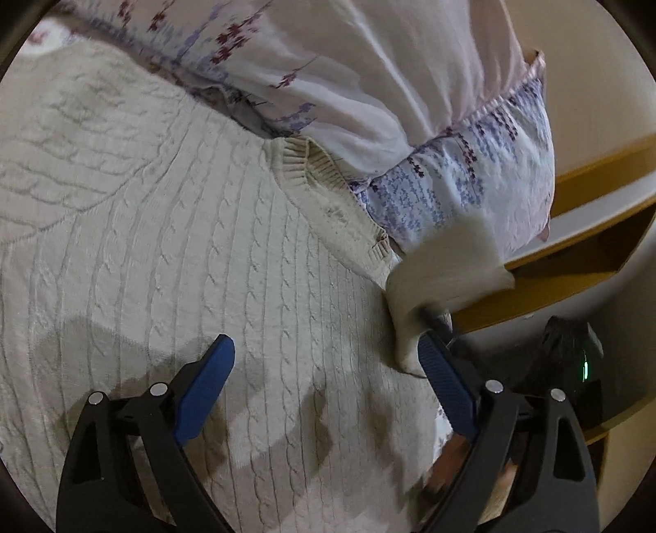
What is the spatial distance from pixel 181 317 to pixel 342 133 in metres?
0.19

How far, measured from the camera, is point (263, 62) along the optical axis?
13.5 cm

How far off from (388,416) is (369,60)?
32.7cm

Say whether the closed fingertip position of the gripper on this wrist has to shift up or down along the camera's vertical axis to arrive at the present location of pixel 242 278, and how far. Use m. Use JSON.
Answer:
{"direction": "up", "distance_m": 0.028}

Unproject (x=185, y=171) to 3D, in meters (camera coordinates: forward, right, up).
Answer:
(0.127, -0.085, 0.057)

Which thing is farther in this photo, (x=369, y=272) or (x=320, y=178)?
(x=369, y=272)

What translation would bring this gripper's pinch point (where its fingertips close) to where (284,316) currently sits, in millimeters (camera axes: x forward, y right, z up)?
(32, -27, 3)

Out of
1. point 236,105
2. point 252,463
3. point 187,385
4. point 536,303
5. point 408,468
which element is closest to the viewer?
point 187,385

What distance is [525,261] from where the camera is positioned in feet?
2.35

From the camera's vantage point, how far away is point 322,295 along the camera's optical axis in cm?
20.5

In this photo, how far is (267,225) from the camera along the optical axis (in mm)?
177

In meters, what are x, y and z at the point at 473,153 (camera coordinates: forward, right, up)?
(0.289, 0.207, 0.161)

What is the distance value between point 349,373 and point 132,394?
0.17m

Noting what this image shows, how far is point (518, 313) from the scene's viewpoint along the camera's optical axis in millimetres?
1362

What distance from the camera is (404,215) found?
35.1 cm

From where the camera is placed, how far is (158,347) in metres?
0.09

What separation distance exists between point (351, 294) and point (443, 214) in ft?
0.73

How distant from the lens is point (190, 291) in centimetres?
11.3

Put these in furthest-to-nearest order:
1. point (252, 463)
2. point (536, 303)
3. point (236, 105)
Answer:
point (536, 303) → point (236, 105) → point (252, 463)

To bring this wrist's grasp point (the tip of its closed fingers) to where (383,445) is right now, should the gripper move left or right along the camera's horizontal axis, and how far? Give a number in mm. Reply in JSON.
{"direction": "right", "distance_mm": 56}

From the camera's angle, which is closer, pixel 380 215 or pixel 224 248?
pixel 224 248

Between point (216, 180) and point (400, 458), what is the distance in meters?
0.32

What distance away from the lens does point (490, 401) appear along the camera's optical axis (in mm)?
63

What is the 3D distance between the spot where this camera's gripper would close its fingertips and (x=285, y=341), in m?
0.04

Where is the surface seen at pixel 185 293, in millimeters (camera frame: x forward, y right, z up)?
(111, -69, -13)

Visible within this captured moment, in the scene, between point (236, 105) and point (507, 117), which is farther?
point (507, 117)

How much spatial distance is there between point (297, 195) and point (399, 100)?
0.13 metres
